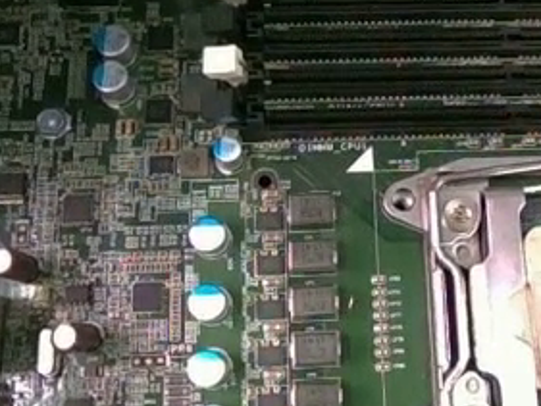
Checking: how far is the round capacitors located at (x=206, y=370) from my camera right now? I need it in cm. Answer in a sentence. Answer: The camera sees the round capacitors located at (x=206, y=370) at a depth of 16.6 centimeters.
Can you estimate how far the round capacitors located at (x=206, y=370) is from the board located at (x=133, y=333)? I need it in cm. Answer in a sentence. Answer: A straight line from the board located at (x=133, y=333) to the round capacitors located at (x=206, y=370) would be 2.1 centimeters long.
Would you say the board located at (x=133, y=333) sits under 30 centimeters away from the camera? (yes/no) Answer: yes
Quick one: depth of point (x=480, y=143)? I need it in cm. Tell me briefly. Answer: The camera is separated from point (x=480, y=143) by 18.1 centimeters.
